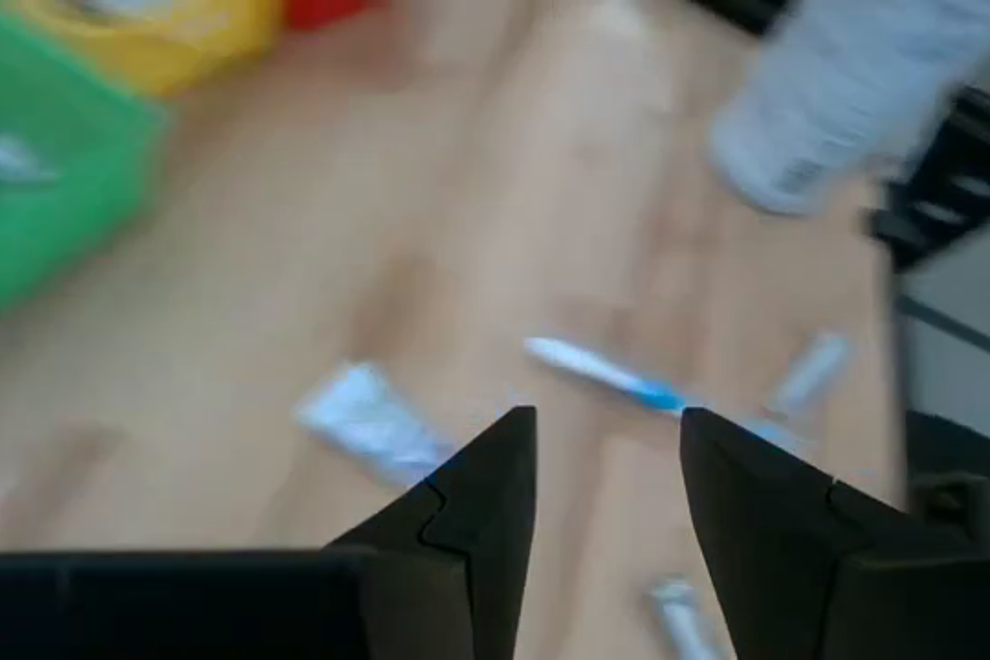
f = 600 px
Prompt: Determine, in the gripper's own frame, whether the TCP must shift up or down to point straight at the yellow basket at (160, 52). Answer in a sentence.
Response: In the tool frame, the vertical direction toward the yellow basket at (160, 52) is up.

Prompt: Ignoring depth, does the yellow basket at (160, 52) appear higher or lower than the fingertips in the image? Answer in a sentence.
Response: The yellow basket at (160, 52) is higher in the image.

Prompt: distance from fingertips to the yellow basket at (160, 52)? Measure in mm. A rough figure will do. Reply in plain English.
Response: Straight-line range from the fingertips to the yellow basket at (160, 52): 315mm.

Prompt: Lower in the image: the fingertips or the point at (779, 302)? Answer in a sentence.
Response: In the image, the fingertips appear lower than the point at (779, 302).

